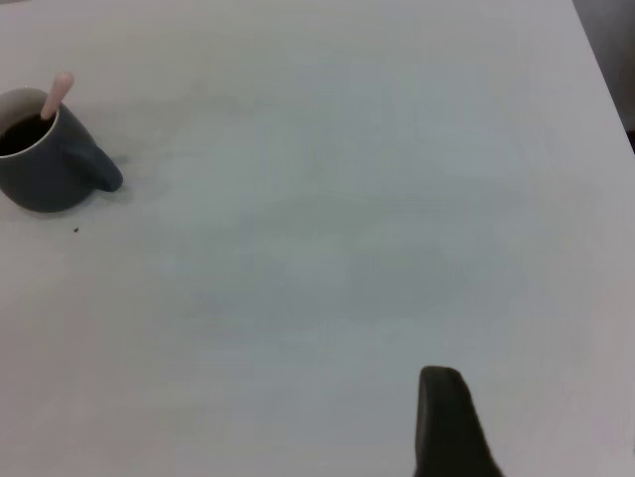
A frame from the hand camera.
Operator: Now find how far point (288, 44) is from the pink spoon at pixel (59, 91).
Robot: Approximately 25.4 centimeters
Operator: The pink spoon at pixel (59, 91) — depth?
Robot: Approximately 52.0 centimeters
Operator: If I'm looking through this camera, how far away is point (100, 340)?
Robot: Approximately 50.8 centimeters
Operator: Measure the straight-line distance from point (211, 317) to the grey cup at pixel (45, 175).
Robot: Approximately 19.3 centimeters
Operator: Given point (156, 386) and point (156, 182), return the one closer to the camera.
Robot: Point (156, 386)
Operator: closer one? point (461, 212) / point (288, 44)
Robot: Point (461, 212)
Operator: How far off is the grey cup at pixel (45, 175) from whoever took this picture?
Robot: Approximately 53.1 centimeters
